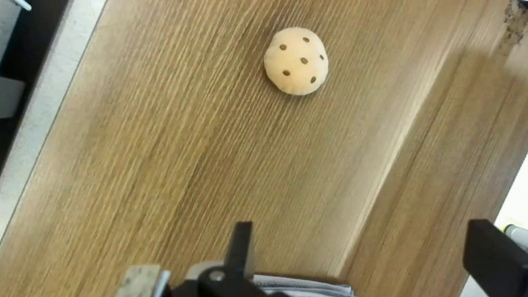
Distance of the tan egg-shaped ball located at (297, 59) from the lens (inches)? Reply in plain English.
Looking through the camera, the tan egg-shaped ball located at (297, 59) is about 11.8 inches away.
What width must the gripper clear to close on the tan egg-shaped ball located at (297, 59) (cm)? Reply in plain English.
The real-world width of the tan egg-shaped ball located at (297, 59) is close to 5.1 centimetres.
